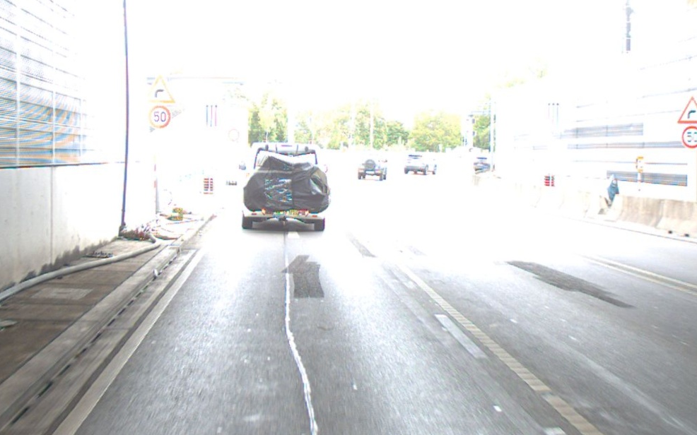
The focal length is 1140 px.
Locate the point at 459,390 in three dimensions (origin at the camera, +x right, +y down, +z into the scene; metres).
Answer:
(0.76, 1.13, 7.92)

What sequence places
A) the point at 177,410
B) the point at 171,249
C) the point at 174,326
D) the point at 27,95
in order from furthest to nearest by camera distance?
the point at 171,249
the point at 27,95
the point at 174,326
the point at 177,410

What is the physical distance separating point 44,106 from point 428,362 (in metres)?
7.10

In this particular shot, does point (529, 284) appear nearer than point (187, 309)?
No

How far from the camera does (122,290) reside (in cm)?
1284

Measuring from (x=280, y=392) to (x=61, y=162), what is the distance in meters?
8.19

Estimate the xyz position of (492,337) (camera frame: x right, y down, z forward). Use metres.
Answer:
(1.29, 1.02, 10.33)

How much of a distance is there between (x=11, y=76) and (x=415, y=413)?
7.05 m

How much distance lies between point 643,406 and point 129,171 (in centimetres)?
1502

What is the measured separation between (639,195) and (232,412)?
2690 centimetres

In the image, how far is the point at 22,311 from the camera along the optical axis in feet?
36.0

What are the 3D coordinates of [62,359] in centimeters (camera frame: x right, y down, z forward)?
(-213, 100, 856)

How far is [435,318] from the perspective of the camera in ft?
37.4

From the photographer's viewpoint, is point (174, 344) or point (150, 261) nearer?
point (174, 344)

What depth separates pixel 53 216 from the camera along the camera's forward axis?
47.7 feet

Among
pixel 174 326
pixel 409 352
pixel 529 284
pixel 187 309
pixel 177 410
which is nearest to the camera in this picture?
pixel 177 410

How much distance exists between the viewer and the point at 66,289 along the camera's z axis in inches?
507

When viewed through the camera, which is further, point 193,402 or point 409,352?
point 409,352

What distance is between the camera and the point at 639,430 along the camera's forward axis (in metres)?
6.80

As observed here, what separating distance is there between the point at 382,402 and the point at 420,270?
8947mm

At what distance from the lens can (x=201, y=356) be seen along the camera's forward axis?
9120mm

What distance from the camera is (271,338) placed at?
10054 mm

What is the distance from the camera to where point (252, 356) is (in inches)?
361
